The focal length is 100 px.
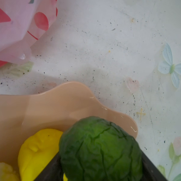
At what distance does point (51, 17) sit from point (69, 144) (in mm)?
170

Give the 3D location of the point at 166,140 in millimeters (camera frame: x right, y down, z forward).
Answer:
(190, 116, 232)

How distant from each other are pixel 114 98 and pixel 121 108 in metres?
0.025

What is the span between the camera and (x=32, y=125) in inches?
6.00

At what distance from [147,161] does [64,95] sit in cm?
11.0

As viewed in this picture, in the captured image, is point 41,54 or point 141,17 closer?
point 41,54

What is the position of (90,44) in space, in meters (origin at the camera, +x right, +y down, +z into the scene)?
(0.002, -0.088, 0.214)

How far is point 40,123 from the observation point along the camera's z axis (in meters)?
0.155

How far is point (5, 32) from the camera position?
0.123 metres

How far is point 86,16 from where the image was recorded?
220 millimetres

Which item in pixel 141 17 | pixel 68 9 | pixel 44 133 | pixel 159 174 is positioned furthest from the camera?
pixel 141 17

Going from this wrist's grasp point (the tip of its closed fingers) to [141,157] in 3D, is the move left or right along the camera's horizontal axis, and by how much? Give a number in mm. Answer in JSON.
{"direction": "right", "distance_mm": 30}

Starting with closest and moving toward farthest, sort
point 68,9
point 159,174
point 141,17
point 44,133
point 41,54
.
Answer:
1. point 159,174
2. point 44,133
3. point 41,54
4. point 68,9
5. point 141,17

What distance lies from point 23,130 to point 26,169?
57 mm

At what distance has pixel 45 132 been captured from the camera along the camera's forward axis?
0.141m

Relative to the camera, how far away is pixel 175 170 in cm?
22.9

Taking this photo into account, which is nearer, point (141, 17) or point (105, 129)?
point (105, 129)

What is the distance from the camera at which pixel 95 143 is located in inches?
2.55

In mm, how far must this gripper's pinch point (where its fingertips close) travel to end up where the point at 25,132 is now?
117

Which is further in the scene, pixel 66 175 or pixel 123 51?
pixel 123 51

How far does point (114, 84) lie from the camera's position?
0.710 feet

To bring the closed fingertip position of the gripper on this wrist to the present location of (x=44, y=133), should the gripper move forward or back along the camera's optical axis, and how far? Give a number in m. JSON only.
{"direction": "forward", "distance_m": 0.046}

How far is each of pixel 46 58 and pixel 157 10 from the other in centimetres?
30.8

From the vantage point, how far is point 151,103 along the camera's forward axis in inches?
9.18

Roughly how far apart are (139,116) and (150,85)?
7.8 centimetres

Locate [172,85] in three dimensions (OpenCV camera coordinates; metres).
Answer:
(0.224, -0.013, 0.256)

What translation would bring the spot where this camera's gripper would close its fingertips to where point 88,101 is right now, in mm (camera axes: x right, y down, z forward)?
(-10, -40, 53)
